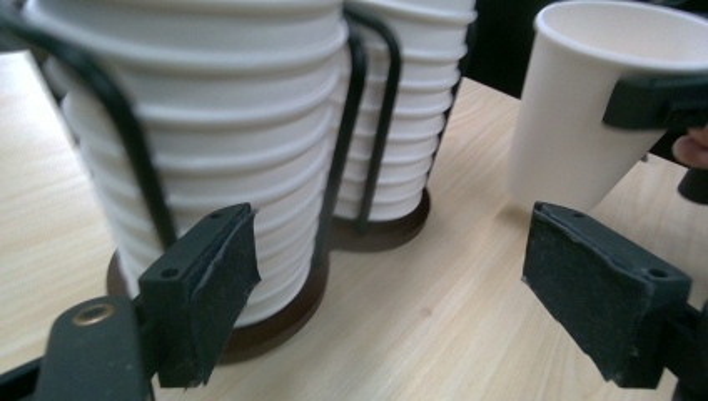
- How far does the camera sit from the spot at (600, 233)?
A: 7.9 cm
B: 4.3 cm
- A
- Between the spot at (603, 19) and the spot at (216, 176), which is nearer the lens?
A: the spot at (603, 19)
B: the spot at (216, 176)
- B
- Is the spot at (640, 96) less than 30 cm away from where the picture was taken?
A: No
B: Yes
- B
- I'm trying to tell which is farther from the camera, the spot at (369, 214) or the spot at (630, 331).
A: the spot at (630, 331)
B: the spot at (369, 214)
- B
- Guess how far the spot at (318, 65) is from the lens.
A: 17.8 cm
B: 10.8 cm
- B
